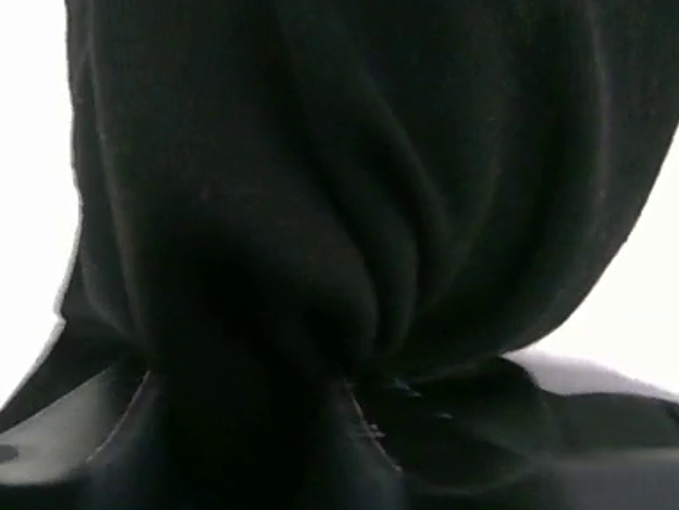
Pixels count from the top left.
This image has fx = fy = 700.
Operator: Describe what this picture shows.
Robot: A close-up of dark, draped fabric gathered toward the bottom of the view, against a bright white background, with dark, partly see-through shapes along the lower edge.
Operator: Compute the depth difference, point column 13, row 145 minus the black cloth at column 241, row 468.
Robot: Roughly 1 inch.
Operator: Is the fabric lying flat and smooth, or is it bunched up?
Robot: It is bunched up, with folds gathering toward the bottom.
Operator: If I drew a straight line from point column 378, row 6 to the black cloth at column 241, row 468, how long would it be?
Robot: 3 inches
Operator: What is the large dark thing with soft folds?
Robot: A piece of black cloth
